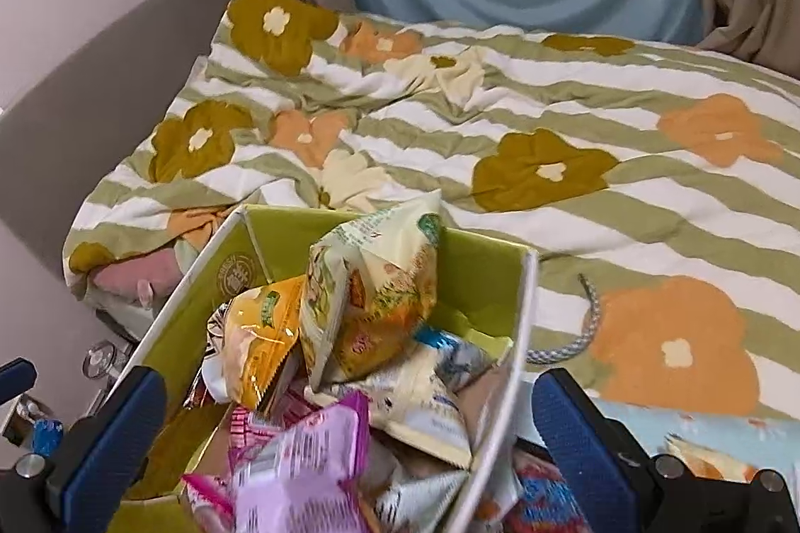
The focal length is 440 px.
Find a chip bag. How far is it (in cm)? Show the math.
Location: (371, 272)
Endpoints: (305, 285), (435, 295)
Size in pixels = √((435 - 305)² + (295 - 285)²) = 130 px
Real size ≈ 8.1 cm
Depth = focal length × real size / size in pixels = 440 × 8.1 / 130 = 27.4 cm
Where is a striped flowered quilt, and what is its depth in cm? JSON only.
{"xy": [602, 125], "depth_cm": 70.8}
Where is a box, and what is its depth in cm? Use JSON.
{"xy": [174, 352], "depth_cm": 31.3}
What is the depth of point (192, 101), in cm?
107.8
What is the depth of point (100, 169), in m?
1.068
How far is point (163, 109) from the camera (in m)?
1.191
